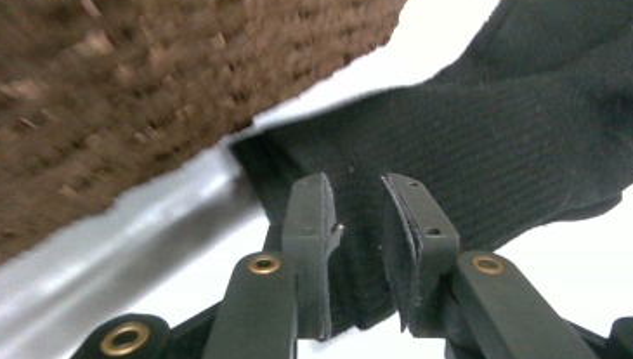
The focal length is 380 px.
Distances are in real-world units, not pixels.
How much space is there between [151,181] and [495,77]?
0.466 feet

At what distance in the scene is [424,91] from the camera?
0.455 feet

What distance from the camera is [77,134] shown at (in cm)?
9.3

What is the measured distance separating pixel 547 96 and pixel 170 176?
14.2cm

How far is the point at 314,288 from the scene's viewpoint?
2.72 inches

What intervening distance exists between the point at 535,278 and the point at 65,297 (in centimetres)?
15.5

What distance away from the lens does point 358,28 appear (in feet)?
0.463

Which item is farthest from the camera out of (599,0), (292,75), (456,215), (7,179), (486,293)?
(599,0)

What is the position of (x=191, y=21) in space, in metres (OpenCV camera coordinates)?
(-0.029, -0.037, 0.089)

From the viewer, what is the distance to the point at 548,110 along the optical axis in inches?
5.38

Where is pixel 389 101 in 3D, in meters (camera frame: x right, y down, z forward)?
(0.026, -0.027, 0.132)

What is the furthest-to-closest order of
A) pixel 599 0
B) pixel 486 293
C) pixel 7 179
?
pixel 599 0 > pixel 7 179 > pixel 486 293

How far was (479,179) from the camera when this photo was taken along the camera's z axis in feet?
0.379

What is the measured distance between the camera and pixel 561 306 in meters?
0.133

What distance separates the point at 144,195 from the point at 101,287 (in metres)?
0.031

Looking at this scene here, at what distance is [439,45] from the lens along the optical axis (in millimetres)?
176

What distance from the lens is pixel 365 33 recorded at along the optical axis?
5.80 inches

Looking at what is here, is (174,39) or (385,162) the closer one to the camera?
(174,39)

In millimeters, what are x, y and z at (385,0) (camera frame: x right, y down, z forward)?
(26, -67, 140)

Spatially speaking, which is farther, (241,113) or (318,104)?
(318,104)

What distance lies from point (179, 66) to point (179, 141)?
2.6cm

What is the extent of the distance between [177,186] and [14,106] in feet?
0.188

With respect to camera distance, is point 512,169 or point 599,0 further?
point 599,0
